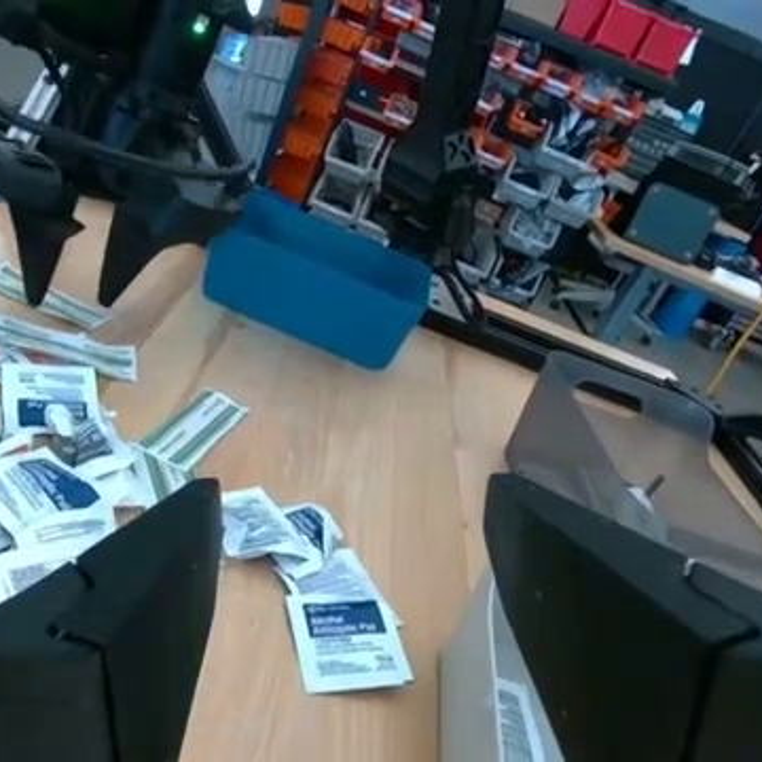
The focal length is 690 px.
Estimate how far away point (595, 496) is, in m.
0.394
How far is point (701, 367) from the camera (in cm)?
361.2
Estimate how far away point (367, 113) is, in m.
2.308
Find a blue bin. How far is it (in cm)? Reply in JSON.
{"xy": [303, 276], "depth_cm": 54.3}
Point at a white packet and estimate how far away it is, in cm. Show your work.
Pixel: (350, 648)
Edges: (294, 645), (399, 636)
Size in the image = √((399 - 294)² + (645 - 636)²) = 105 px
Real size ≈ 5.1 cm
Distance from the camera = focal length × real size / size in the image = 690 × 5.1 / 105 = 33.5 cm
